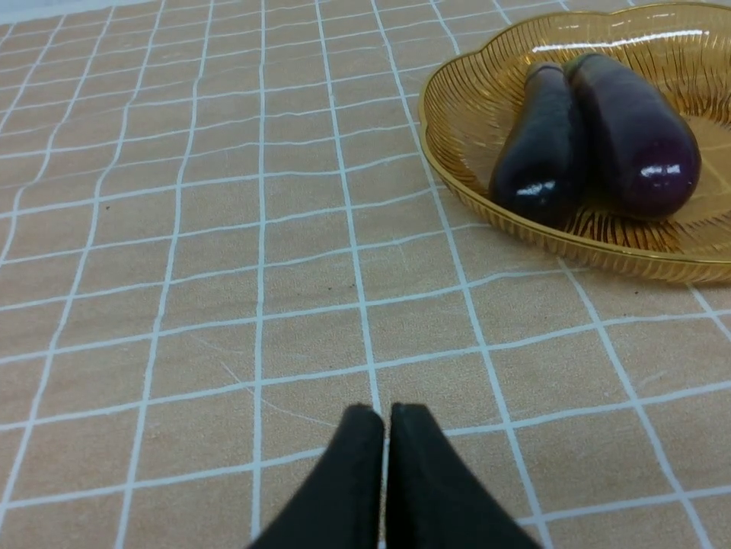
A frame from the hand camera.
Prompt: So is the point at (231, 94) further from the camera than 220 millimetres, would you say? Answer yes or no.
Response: Yes

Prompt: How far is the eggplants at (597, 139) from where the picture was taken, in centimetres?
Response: 32.6

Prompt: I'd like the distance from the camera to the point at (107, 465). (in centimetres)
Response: 26.0

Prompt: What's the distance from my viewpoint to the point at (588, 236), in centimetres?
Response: 31.8

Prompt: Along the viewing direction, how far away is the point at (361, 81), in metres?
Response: 0.477

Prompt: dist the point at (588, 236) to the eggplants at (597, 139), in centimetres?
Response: 4.7

